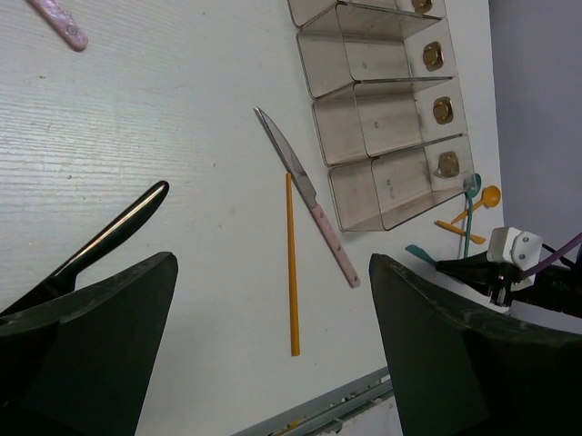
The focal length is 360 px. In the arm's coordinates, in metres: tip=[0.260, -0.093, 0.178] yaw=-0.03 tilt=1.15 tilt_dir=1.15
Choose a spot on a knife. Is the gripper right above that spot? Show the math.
Knife: at (289, 159)
Going straight down, the gripper lands at: (139, 262)
Gap right in the picture ≈ 0.146 m
Gap up in the picture ≈ 0.109 m
Picture right, in the arm's axes = (cos(yaw), sin(yaw)) = (cos(-0.03), sin(-0.03)) = (1.000, -0.030)
Picture up, in the arm's axes = (-sin(yaw), cos(yaw)) = (0.030, 1.000)
Move = gap right × picture right + gap up × picture up = 0.146 × (1.000, -0.030) + 0.109 × (0.030, 1.000) = (0.149, 0.105) m
New position = tip + move = (0.260, -0.093) + (0.149, 0.105) = (0.409, 0.012) m
Distance to move = √(0.149² + 0.105²) = 0.182 m
Lined up (within 0.02 m)? 0.182 ≥ 0.02, so no
